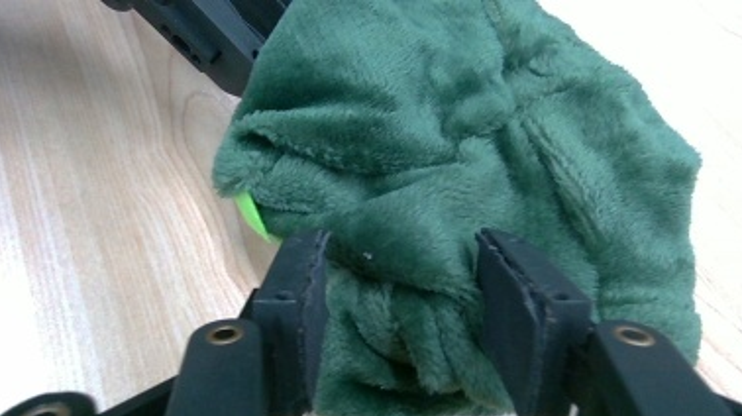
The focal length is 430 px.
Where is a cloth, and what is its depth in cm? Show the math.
Location: (497, 126)
Edges: (260, 212), (689, 212)
Apparent size = 689 - 260 = 429 px
Physical size ≈ 11.7 cm
Distance from the camera = focal length × physical size / apparent size = 430 × 11.7 / 429 = 11.7 cm
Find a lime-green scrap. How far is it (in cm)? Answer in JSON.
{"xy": [252, 216], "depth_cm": 10.1}
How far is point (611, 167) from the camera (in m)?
0.12
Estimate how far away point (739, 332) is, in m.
0.15
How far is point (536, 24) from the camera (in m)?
0.14
